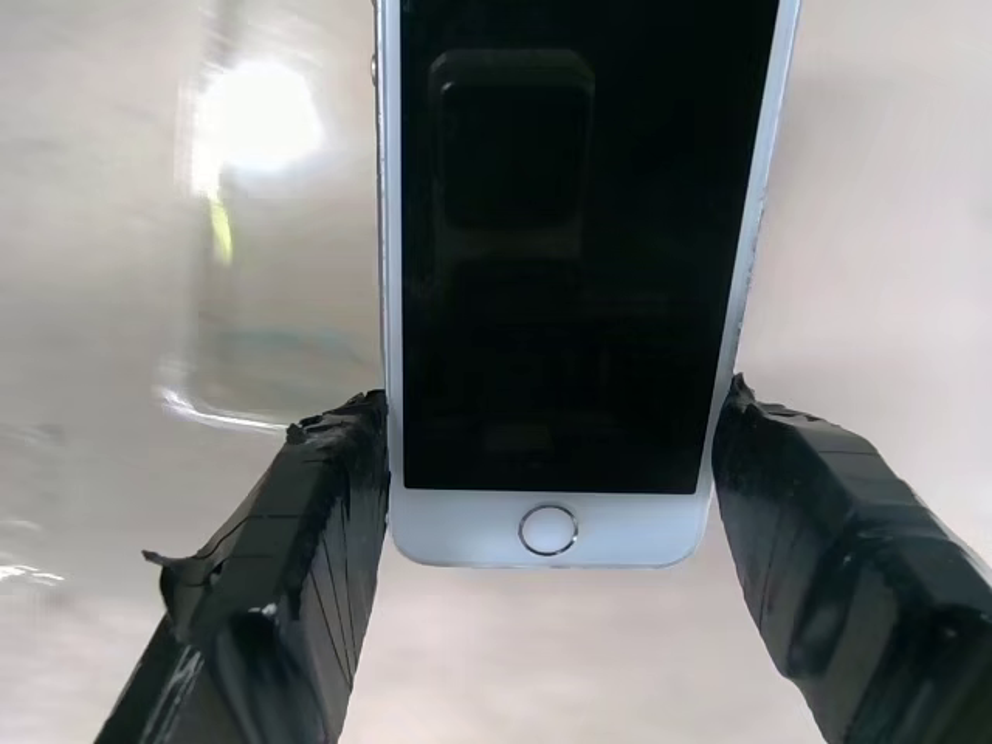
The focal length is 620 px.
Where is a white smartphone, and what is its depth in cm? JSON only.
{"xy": [577, 148], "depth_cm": 7.7}
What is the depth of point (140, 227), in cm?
14.2
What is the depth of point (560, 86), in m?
0.075
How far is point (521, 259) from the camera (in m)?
0.083
